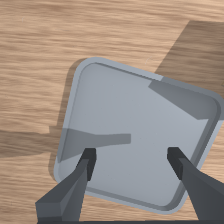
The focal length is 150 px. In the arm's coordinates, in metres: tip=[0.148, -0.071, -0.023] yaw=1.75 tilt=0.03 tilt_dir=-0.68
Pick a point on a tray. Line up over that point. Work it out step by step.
Tray: pixel (136, 132)
Spot straight below the gripper: (130, 135)
Error right in the picture ~ 0.008 m
Error up in the picture ~ 0.004 m
Picture right, in the arm's axes = (cos(yaw), sin(yaw)) = (cos(1.75), sin(1.75)) = (-0.178, 0.984)
Picture up, in the arm's axes = (-sin(yaw), cos(yaw)) = (-0.984, -0.178)
Move = error right * picture right + error up * picture up = 0.008 * (-0.178, 0.984) + 0.004 * (-0.984, -0.178) = (-0.005, 0.007) m
Goal = tip + move = (0.148, -0.071) + (-0.005, 0.007) = (0.143, -0.064) m
Length of the move = sqrt((-0.005)**2 + 0.007**2) = 0.009 m
Already lined up (within 0.02 m)? 0.009 < 0.02, so yes
